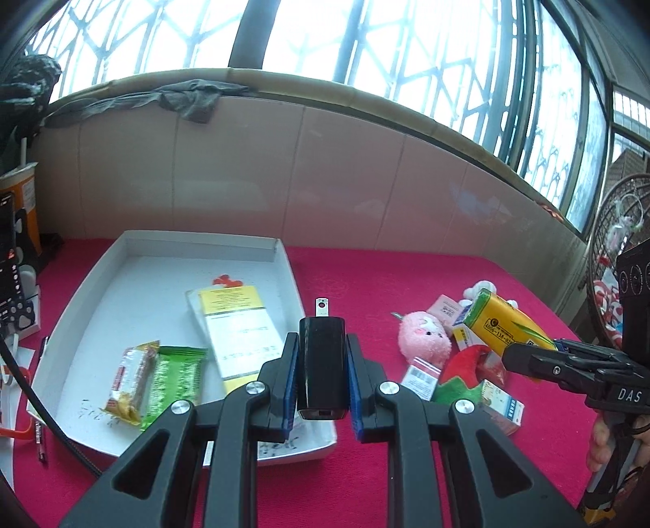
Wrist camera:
From where the picture was taken, the white tray at 122,284 is about 254 mm away.
Of the yellow-white box at 236,325 and the black plug charger at 322,368, the camera is closer to the black plug charger.
From where the picture was taken, the green wrapper at 175,378 is about 170 mm away.
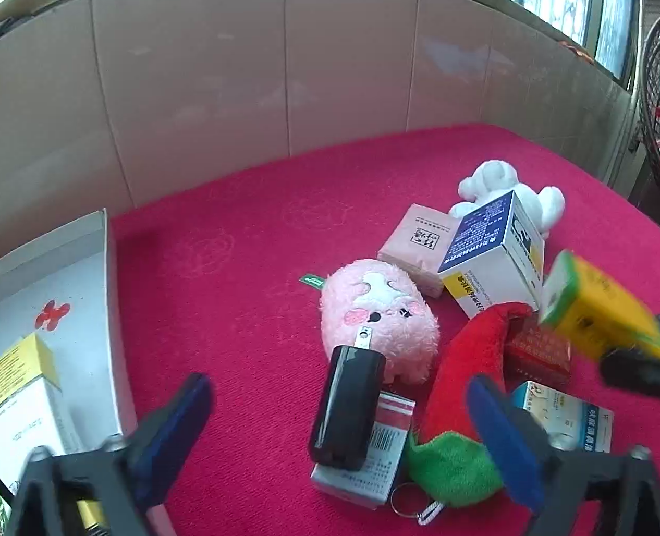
From where the picture was taken, the pink box at 419,243 is about 215 mm away.
Of the pink plush at 380,316 and the black charger at 346,403, the camera is closer to the black charger.
From where the picture was taken, the white plush at 495,180 is about 252 mm away.
